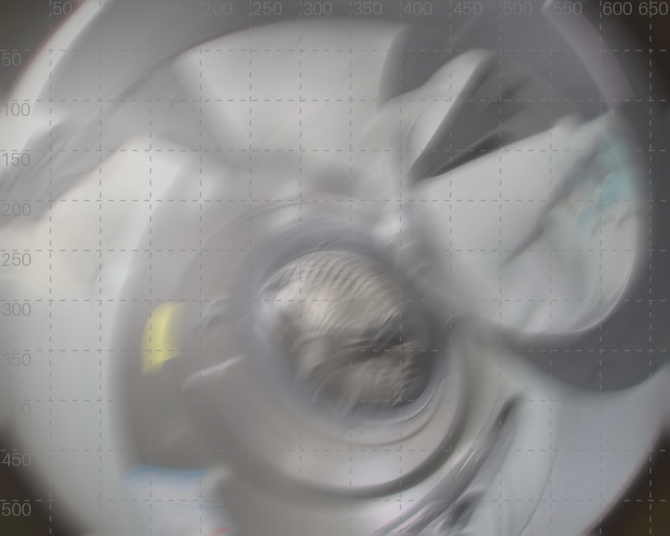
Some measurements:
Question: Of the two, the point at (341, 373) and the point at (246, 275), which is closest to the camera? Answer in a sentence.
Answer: Depth-wise, of the point at (341, 373) and the point at (246, 275), the nearer is the point at (246, 275).

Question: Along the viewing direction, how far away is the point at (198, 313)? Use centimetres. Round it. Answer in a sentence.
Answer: The photo places the point at (198, 313) at a depth of 15cm.

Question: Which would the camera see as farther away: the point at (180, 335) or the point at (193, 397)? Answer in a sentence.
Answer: Comparing how far the point at (180, 335) and the point at (193, 397) are from the camera, the farther is the point at (180, 335).

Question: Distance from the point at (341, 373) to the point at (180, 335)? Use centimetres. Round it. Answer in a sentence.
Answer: The actual distance between the point at (180, 335) and the point at (341, 373) is close to 41cm.

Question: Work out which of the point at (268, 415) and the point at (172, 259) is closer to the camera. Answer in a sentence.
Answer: Of the point at (268, 415) and the point at (172, 259), the one in front from the camera's view is the point at (268, 415).

